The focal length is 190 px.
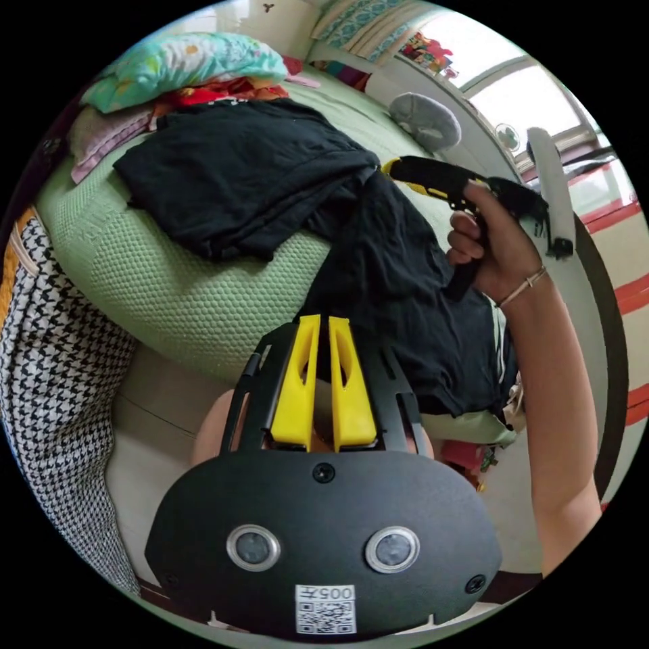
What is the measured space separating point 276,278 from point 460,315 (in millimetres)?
393

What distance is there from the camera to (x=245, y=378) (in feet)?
0.265

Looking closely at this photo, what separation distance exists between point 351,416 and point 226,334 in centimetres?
17.5

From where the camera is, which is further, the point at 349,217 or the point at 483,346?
the point at 483,346

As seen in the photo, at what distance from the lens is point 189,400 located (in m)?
0.541

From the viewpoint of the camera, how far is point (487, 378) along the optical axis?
1.222 ft

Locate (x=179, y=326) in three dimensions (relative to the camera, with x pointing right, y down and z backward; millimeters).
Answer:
(-165, -1, -175)

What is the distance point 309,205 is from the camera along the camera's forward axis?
22.5 cm

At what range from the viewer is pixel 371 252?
0.805ft

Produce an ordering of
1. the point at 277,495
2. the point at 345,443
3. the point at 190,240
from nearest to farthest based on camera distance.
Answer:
the point at 277,495 < the point at 345,443 < the point at 190,240

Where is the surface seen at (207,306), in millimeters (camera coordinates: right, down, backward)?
(-128, -23, -181)

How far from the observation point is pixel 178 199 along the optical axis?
154 mm

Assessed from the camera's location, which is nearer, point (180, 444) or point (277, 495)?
point (277, 495)

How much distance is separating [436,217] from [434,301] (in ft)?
0.966

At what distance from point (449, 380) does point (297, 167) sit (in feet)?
1.435

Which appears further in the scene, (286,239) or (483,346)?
(483,346)

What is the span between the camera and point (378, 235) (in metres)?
0.259

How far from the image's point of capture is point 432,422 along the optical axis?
0.327 meters

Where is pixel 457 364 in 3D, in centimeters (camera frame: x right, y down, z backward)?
(26.5, 7.4, -32.6)

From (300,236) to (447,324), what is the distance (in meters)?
0.314

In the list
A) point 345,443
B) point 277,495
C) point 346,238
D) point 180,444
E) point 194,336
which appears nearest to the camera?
point 277,495

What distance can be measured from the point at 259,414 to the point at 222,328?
6.12 inches

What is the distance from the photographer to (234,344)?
0.198m
